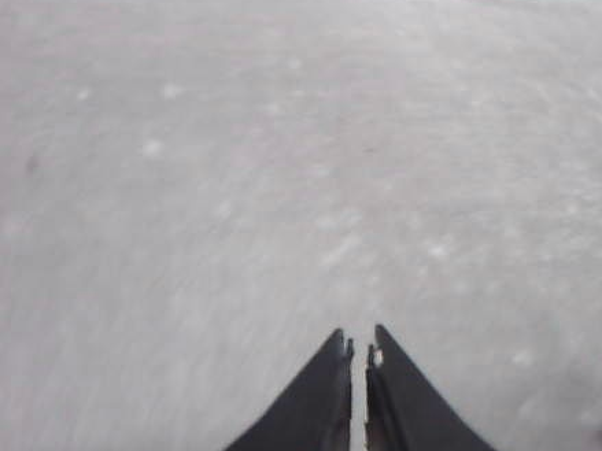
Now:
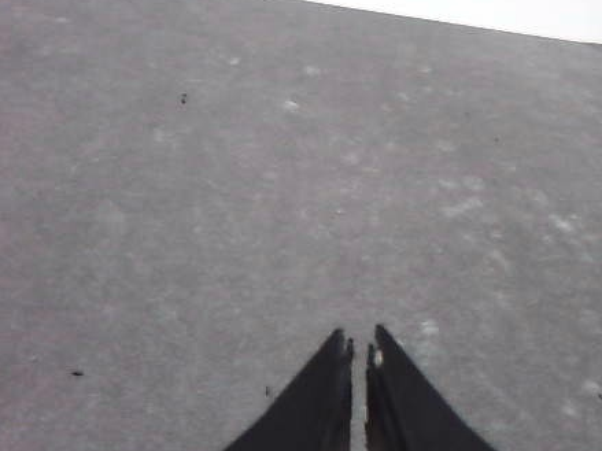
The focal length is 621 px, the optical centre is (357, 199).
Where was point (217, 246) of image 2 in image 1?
[91, 368]
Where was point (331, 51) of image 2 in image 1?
[191, 57]
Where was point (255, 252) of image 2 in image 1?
[132, 367]
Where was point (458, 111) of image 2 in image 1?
[331, 119]
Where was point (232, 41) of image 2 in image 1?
[78, 66]
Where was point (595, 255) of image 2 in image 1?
[467, 283]
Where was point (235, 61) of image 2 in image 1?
[84, 95]
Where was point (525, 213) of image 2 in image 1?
[401, 244]
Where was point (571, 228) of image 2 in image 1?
[444, 253]
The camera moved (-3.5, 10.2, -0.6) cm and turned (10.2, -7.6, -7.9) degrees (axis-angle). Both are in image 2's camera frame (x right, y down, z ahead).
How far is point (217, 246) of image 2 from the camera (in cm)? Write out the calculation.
Match in image 1: (91, 368)
Lens distortion: small
With the camera's turn undone = (91, 368) rotated by (-10.2, 7.6, 7.9) degrees = (143, 448)
Disparity in y = 448 − 246 = 202 px
Pixels from centre = 448 − 199 = 249 px
Depth = (focal length × move down − pixels from centre × move ahead) / disparity = (621 × 10.2 − 249 × (-0.6)) / 202 = (6334.2 − (-149.4)) / 202 = 6483.6 / 202 = 32.1 cm
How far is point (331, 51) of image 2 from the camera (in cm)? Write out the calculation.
Match in image 1: (191, 57)
Lens distortion: small
With the camera's turn undone = (191, 57) rotated by (-10.2, 7.6, 7.9) degrees = (292, 157)
Disparity in y = 157 − 51 = 106 px
Pixels from centre = 157 − 199 = -42 px
Depth = (focal length × move down − pixels from centre × move ahead) / disparity = (621 × 10.2 − (-42) × (-0.6)) / 106 = (6334.2 − 25.2) / 106 = 6309 / 106 = 59.5 cm
